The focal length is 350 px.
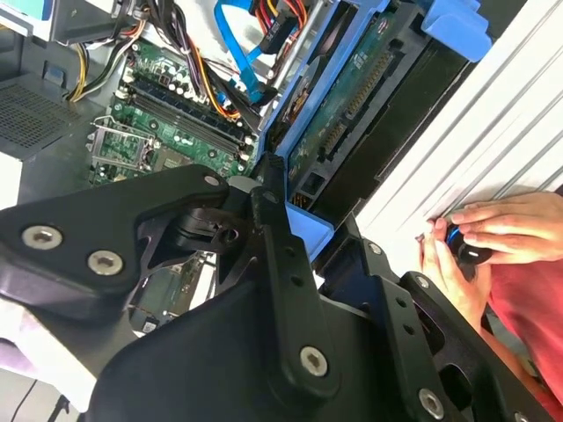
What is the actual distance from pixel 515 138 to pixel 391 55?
0.411 metres

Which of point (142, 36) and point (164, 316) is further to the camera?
point (164, 316)

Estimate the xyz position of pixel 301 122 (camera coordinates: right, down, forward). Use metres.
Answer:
(0.009, -0.037, 0.148)

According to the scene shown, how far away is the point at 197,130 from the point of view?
0.408 m

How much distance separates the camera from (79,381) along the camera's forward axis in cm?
5.9

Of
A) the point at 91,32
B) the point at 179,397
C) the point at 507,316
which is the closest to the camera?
the point at 179,397

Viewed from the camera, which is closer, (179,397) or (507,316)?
(179,397)

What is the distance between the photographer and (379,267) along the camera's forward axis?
11.4 cm

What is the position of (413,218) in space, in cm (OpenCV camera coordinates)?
(18.8, 1.3, 49.1)

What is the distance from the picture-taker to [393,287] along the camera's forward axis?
0.316 feet

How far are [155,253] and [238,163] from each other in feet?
1.111

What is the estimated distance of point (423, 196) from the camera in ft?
1.550

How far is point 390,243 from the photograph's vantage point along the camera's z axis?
51.6cm

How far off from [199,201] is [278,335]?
0.050 metres

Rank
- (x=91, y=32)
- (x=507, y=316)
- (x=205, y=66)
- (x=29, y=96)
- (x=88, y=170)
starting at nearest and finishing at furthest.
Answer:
(x=91, y=32)
(x=205, y=66)
(x=29, y=96)
(x=88, y=170)
(x=507, y=316)

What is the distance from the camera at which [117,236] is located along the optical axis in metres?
0.072

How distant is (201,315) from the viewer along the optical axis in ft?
0.228

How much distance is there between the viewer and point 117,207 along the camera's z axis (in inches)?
3.13

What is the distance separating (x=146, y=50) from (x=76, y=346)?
0.381m

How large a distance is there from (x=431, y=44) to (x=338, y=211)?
6.2 cm

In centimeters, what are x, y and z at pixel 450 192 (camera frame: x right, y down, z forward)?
(23.0, -2.3, 46.6)

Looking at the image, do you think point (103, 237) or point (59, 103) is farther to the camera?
point (59, 103)

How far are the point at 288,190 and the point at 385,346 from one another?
0.239 ft
